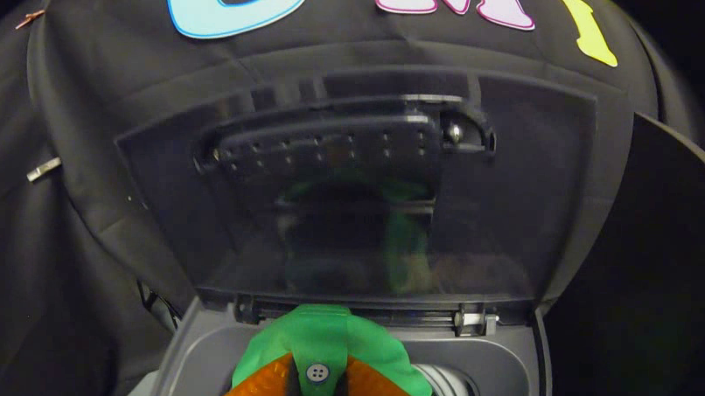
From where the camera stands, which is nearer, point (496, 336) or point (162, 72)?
point (496, 336)

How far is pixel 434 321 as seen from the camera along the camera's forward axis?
9.19 inches

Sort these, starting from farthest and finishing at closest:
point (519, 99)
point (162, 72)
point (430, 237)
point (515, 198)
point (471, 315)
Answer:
point (162, 72) > point (471, 315) > point (430, 237) > point (515, 198) > point (519, 99)

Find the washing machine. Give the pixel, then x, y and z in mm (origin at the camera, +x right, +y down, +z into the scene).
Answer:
[506,379], at (148, 176, 179)

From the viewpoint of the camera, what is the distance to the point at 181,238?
22.7cm

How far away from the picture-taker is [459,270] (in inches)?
8.29

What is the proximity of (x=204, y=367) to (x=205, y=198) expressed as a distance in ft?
0.736

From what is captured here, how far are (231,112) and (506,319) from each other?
299mm

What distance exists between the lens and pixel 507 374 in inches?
7.14

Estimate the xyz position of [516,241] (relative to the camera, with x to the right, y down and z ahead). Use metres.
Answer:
(0.125, 0.032, 0.190)

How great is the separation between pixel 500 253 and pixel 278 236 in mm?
174

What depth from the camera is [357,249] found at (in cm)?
21.2

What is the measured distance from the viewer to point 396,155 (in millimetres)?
160

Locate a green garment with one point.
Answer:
(326, 339)

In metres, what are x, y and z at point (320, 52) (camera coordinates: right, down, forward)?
(-0.048, -0.305, 0.455)

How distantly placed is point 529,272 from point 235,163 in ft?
0.804

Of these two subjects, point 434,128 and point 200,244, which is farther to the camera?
point 200,244

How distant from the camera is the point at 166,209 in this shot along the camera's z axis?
0.209 metres

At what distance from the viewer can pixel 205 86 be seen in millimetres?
467
